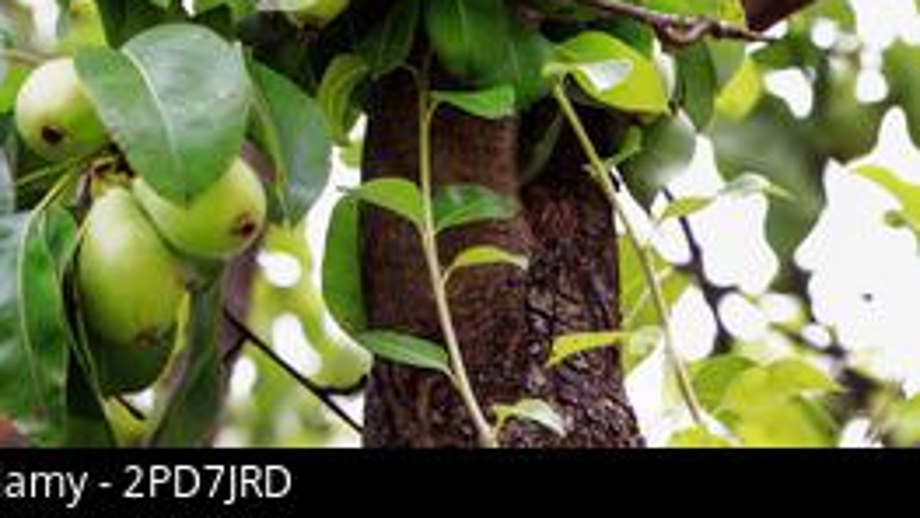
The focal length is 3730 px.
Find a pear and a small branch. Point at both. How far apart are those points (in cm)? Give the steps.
Pear: pixel (127, 274), depth ≈ 166.1 cm
Small branch: pixel (655, 19), depth ≈ 180.9 cm
Gap across the image ≈ 27.9 cm
Depth gap = 180.9 - 166.1 = 14.8 cm
Straight-line distance = sqrt(gap across the image^2 + depth gap^2) = sqrt(27.9^2 + 14.8^2) = 31.6 cm
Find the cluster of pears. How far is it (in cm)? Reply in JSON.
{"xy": [134, 232], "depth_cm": 166.9}
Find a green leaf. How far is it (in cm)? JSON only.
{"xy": [19, 320], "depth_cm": 165.5}
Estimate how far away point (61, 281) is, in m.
1.672
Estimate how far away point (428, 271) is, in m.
1.815
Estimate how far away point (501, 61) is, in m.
1.819
